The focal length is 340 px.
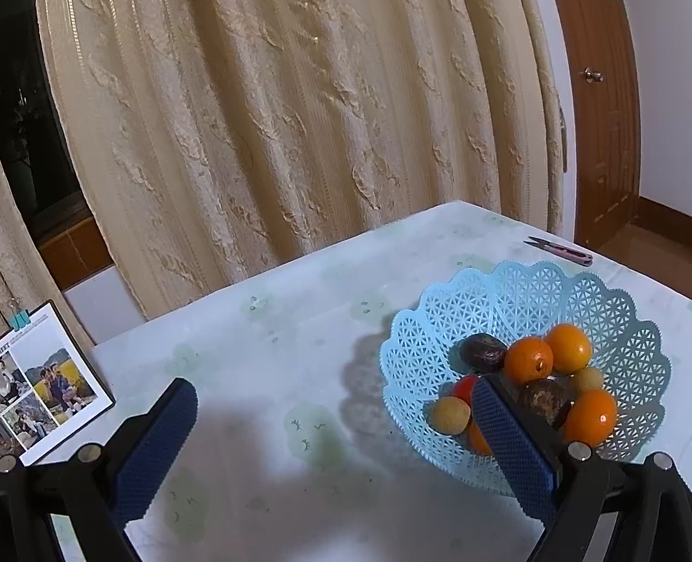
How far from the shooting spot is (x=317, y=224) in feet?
2.46

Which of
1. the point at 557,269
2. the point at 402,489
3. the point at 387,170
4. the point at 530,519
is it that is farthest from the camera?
the point at 387,170

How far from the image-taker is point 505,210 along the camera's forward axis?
2.951ft

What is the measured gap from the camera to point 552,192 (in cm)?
87.9

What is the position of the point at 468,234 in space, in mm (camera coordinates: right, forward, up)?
(175, 468, 67)

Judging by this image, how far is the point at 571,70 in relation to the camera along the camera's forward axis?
3.215ft

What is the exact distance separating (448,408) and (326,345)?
161mm

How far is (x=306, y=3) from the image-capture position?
18.56 inches

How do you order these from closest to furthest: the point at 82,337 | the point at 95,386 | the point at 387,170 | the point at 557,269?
the point at 557,269
the point at 95,386
the point at 82,337
the point at 387,170

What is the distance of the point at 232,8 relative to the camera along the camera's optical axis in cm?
40.3

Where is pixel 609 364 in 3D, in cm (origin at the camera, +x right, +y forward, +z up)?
(21.0, 20.7, -6.5)

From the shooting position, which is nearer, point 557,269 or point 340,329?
point 557,269

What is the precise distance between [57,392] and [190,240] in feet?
1.28

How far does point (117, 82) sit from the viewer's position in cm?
43.7

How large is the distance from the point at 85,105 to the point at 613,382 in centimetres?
79.7

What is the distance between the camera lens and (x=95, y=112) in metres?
0.43

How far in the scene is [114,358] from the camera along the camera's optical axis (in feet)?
1.22

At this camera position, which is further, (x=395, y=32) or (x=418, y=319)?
(x=395, y=32)

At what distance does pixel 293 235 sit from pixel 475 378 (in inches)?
19.05

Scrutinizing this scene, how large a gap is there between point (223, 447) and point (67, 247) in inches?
23.58

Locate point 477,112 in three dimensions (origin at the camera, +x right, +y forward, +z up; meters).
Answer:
(0.323, 0.725, 0.410)

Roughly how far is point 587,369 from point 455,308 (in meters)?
0.13

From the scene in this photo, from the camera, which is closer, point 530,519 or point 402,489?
point 530,519
